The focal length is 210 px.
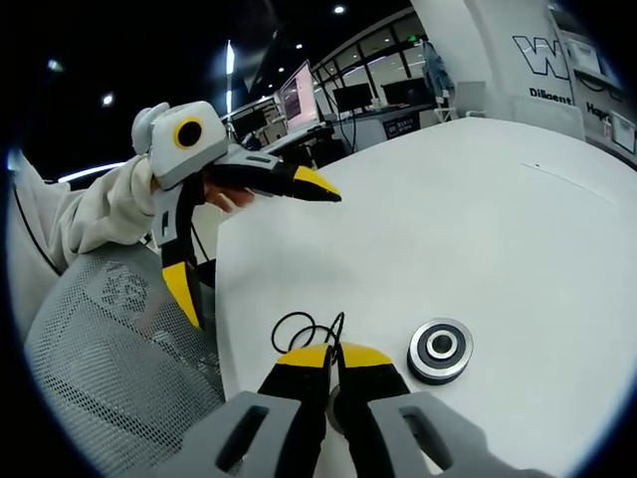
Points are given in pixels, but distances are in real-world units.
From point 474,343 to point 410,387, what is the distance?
0.177 feet

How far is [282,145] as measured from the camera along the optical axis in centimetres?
59.7

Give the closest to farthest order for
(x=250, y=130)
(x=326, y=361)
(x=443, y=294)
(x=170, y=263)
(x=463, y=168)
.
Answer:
(x=326, y=361), (x=170, y=263), (x=443, y=294), (x=463, y=168), (x=250, y=130)

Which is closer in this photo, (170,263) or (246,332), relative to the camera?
(170,263)

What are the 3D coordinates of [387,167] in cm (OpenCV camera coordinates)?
(12.7, -16.4, 41.7)

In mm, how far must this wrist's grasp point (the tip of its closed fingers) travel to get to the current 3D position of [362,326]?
40

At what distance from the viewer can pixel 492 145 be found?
1.191 ft

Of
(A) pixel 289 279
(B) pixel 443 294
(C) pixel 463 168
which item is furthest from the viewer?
(C) pixel 463 168

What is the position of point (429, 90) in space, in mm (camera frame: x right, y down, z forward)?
(1183, -1800, 1757)

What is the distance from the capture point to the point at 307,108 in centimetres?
62.8

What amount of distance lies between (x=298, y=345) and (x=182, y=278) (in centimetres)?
10.5

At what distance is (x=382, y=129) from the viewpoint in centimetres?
183.4

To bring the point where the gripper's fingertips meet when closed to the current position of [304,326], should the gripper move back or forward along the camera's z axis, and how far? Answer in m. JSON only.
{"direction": "forward", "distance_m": 0.051}

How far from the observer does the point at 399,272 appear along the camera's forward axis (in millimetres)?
188

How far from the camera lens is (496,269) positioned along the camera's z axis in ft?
0.470

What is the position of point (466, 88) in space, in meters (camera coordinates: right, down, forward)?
(1.403, -1.587, 1.336)

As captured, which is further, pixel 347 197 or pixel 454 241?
pixel 347 197

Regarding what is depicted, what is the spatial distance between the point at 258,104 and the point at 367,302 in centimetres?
559.0

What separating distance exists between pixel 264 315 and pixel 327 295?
0.070 meters

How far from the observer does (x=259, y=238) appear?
35.2 centimetres

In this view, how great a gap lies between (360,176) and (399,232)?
22.3cm

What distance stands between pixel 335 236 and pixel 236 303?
0.152 meters

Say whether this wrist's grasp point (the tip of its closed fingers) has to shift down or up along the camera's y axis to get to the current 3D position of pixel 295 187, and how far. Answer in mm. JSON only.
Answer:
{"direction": "up", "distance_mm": 113}

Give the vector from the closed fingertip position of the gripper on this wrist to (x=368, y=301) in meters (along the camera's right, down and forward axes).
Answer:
(0.031, -0.013, 0.049)

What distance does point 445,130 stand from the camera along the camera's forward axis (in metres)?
0.566

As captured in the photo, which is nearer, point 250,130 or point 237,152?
point 237,152

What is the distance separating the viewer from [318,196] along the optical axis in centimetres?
18.6
